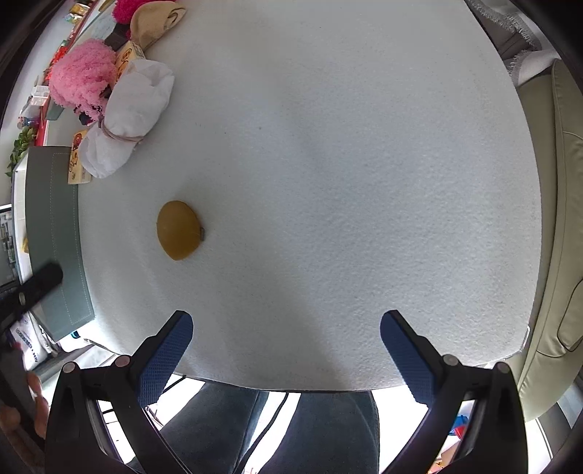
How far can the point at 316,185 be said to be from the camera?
154 millimetres

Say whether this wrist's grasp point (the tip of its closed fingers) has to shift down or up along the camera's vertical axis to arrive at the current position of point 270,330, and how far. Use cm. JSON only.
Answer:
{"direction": "down", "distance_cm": 3.2}

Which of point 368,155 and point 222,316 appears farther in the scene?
point 222,316

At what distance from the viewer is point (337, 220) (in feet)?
0.51

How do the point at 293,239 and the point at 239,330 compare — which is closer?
the point at 293,239

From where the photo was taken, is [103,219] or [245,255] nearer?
[245,255]

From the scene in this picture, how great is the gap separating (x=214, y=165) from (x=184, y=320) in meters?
0.12

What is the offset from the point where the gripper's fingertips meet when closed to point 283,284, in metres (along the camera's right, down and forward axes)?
(-0.005, -0.011, 0.046)

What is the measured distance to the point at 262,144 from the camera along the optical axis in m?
0.16

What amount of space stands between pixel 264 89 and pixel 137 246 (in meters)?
0.20

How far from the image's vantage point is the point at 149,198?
190 millimetres

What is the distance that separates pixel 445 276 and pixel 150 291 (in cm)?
28.8

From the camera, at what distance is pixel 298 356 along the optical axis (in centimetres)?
18.7

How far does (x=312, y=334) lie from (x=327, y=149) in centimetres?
14.6

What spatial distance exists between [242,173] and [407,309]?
0.551 feet

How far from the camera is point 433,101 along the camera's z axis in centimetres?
11.8

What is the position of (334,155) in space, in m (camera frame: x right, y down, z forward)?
(0.033, -0.068, 0.147)

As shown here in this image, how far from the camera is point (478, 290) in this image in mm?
138

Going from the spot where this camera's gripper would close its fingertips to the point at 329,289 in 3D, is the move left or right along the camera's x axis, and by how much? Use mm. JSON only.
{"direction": "right", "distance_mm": 31}

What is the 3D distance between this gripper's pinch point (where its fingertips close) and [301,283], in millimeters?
45

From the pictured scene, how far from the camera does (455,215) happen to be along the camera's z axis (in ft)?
0.44

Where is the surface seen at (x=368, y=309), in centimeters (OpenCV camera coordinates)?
(6.3, 4.4, 16.4)

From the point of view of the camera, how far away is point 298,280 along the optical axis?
0.563 ft

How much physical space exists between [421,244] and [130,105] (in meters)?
0.26

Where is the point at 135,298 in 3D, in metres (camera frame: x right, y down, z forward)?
(-0.188, 0.057, 0.227)
